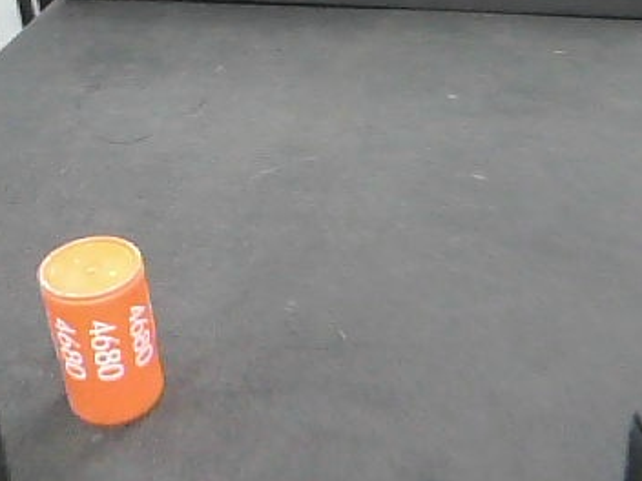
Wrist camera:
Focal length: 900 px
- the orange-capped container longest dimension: 9.0 centimeters
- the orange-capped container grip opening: 4.7 centimeters
